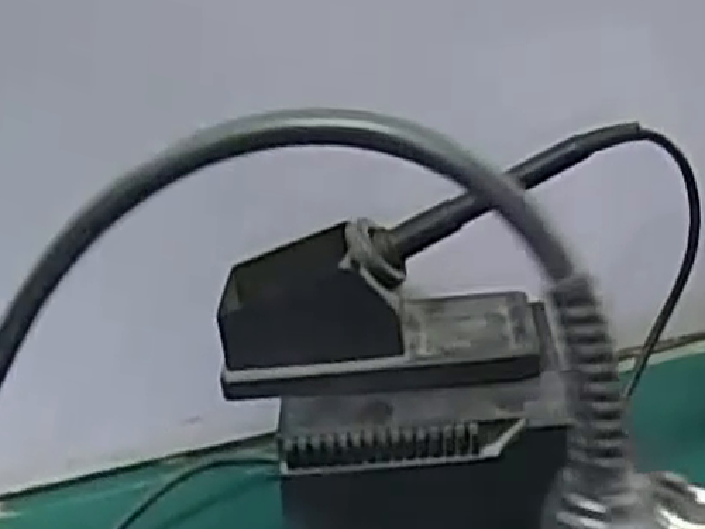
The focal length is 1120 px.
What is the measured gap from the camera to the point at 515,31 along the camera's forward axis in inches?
22.37

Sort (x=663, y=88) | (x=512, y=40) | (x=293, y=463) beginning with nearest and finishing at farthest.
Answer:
(x=293, y=463), (x=512, y=40), (x=663, y=88)

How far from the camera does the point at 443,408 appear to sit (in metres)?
0.52

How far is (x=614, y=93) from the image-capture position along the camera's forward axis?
0.64 metres

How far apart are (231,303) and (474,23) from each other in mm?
182

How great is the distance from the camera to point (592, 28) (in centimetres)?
57.9

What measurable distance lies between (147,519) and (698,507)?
1.404ft

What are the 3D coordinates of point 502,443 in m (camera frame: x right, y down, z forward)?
(0.069, 0.082, 0.509)

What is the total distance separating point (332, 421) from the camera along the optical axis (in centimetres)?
52.6

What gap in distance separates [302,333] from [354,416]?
0.05 m

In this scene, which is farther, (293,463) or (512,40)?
(512,40)

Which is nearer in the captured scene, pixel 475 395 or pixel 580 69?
pixel 475 395

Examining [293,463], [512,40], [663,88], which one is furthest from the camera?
[663,88]

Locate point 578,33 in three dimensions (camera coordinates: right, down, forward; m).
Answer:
(0.119, -0.122, 0.582)

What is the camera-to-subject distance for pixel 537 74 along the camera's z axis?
609 mm

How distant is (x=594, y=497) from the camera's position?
0.20 m

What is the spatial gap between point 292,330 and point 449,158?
1.150ft

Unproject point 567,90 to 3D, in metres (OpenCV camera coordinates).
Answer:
(0.122, -0.098, 0.627)

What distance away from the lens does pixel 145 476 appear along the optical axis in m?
0.62

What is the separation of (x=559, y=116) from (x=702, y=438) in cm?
20.6

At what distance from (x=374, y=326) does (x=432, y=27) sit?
0.489 feet

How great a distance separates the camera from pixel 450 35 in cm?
55.8
